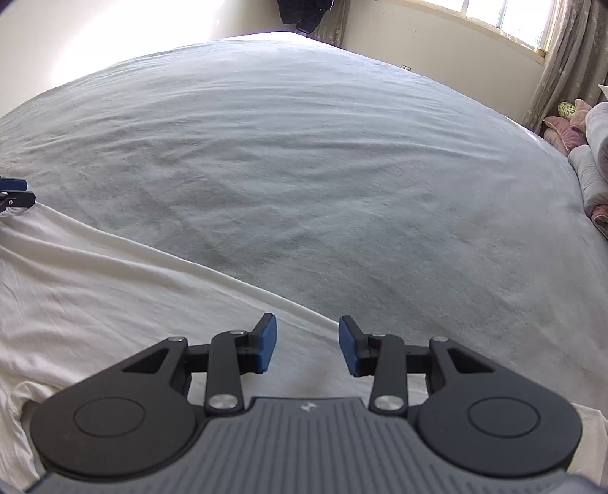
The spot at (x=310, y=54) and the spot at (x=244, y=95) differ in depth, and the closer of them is the spot at (x=244, y=95).
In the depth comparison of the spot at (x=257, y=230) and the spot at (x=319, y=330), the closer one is the spot at (x=319, y=330).
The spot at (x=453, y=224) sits 28.1 cm from the camera.
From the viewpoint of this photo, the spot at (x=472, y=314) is 20.4 cm away.
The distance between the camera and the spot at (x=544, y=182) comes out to 45.5 cm.
